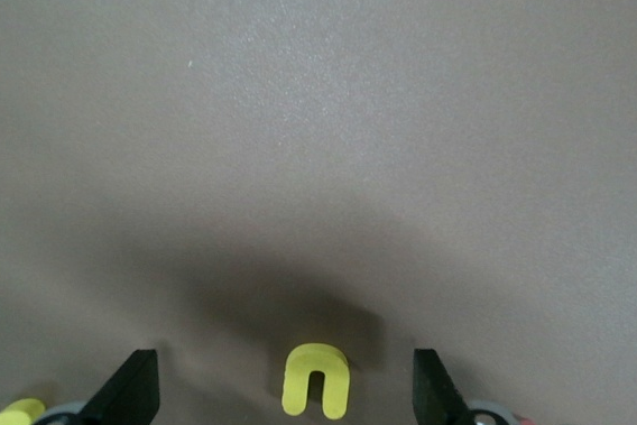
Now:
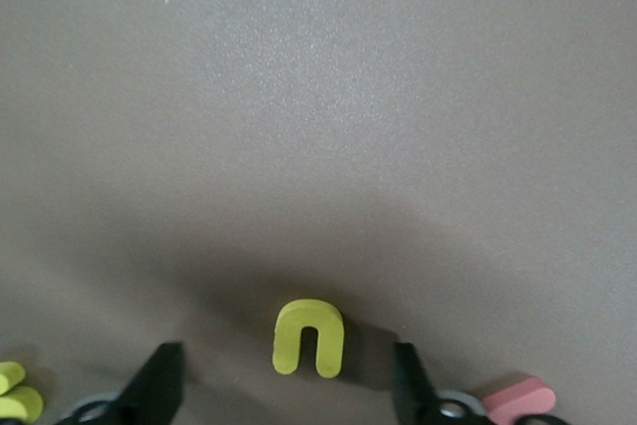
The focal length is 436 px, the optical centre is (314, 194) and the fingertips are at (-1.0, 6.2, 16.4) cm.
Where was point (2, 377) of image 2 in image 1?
[24, 414]
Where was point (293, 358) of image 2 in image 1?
[301, 400]
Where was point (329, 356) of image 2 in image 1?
[335, 399]
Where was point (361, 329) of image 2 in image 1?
[365, 372]
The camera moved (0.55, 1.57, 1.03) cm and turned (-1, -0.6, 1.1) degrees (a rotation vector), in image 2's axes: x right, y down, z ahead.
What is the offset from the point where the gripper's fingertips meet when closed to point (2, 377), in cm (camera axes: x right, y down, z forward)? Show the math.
Same point in image 1: (24, 414)
Lens distortion: small
With the camera's turn undone = (24, 414) rotated by (1, 0.6, -1.1) degrees = (37, 408)
Parallax in x = 37 − 2 = 35 px
Pixels from centre = 37 − 314 = -277 px
Depth = (focal length × move right − pixels from centre × move ahead) ÷ parallax = (436 × 0.55 − (-277) × 1.03) ÷ 35 = (239.8 − (-285.31)) ÷ 35 = 525.11 ÷ 35 = 15.0 cm
Right of the camera = (x − centre x) × depth ÷ focal length = (2 − 314) × 15.0 ÷ 436 = -10.7 cm
Down from the camera = (y − centre y) × depth ÷ focal length = (377 − 194) × 15.0 ÷ 436 = 6.3 cm
From the fingertips = (right, down, depth) − fingertips = (-10.7, 6.3, 15.0) − (-1.0, 6.2, 16.4) = (-9.7, 0.1, -1.4) cm
Between the fingers? no
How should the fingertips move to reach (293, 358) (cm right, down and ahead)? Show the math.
Same point in image 1: (301, 400)
Lens distortion: small
With the camera's turn undone = (301, 400) rotated by (1, 0.6, -1.1) degrees = (310, 391)
Parallax in y = 391 − 358 = 33 px
Pixels from centre = 391 − 194 = 197 px
Depth = (focal length × move down − pixels from centre × move ahead) ÷ parallax = (436 × 1.57 − 197 × 1.03) ÷ 33 = (684.52 − 202.91) ÷ 33 = 481.61 ÷ 33 = 14.6 cm
Right of the camera = (x − centre x) × depth ÷ focal length = (293 − 314) × 14.6 ÷ 436 = -0.7 cm
Down from the camera = (y − centre y) × depth ÷ focal length = (358 − 194) × 14.6 ÷ 436 = 5.5 cm
From the fingertips = (right, down, depth) − fingertips = (-0.7, 5.5, 14.6) − (-1.0, 6.2, 16.4) = (0.3, -0.7, -1.8) cm
Between the fingers? yes
